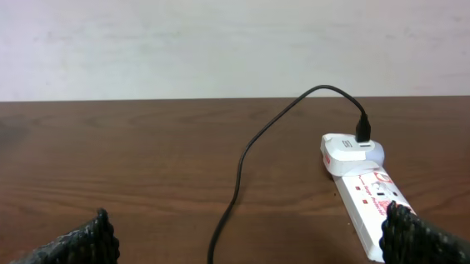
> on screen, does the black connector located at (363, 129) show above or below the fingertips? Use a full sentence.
The black connector located at (363, 129) appears above the fingertips in the picture.
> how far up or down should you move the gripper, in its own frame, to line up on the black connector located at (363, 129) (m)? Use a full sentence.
The up/down move of the end effector in its own frame that lines it up with the black connector located at (363, 129) is 0.055 m down.
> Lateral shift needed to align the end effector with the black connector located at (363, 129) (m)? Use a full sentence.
In the left-right direction, the black connector located at (363, 129) is displaced from the claw by 0.147 m right.
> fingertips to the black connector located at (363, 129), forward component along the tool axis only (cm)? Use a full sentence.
Depth-wise, along the approach, the black connector located at (363, 129) lies in front of the fingers by 23.8 cm.
